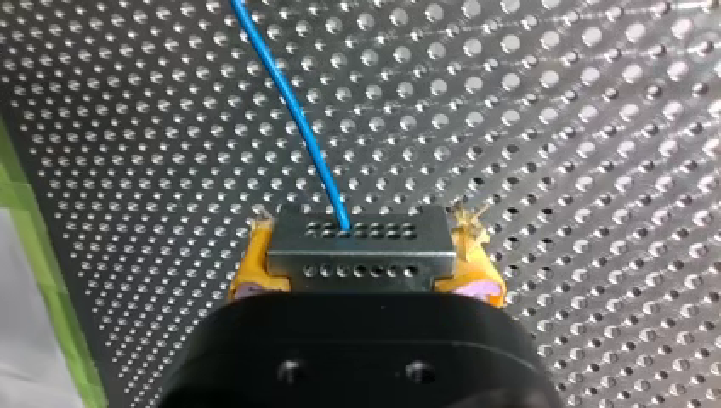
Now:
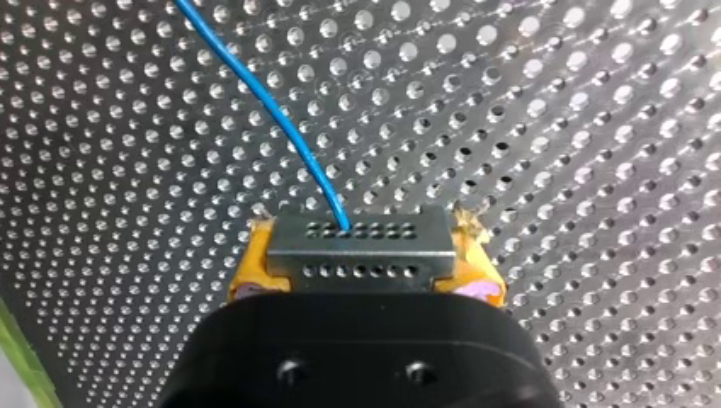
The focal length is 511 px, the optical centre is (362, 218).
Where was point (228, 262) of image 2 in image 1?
hidden
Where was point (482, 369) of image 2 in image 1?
on the gripper
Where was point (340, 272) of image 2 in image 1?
moved
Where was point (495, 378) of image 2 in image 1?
on the gripper
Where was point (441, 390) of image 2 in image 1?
on the gripper
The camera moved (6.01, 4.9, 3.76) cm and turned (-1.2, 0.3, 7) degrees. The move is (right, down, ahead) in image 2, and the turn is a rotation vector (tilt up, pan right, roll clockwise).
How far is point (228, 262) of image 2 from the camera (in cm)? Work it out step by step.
Same point in image 1: hidden, so can't triangulate
Depth by eye ≈ 37.7 cm
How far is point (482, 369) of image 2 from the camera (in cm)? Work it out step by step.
Same point in image 1: it moves with the camera, so can't triangulate
Depth by eye ≈ 7.5 cm
